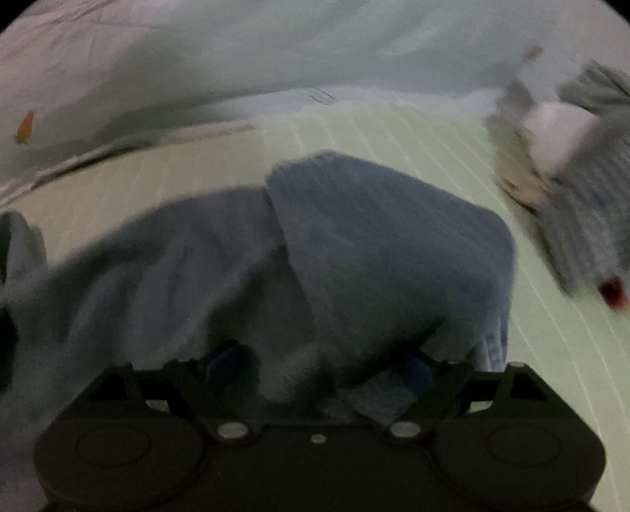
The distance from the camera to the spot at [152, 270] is 0.157 m.
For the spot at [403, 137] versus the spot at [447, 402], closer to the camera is the spot at [447, 402].
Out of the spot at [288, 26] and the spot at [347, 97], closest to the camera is the spot at [288, 26].
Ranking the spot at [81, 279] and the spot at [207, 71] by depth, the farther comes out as the spot at [207, 71].
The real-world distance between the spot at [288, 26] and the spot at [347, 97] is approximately 0.133 m.
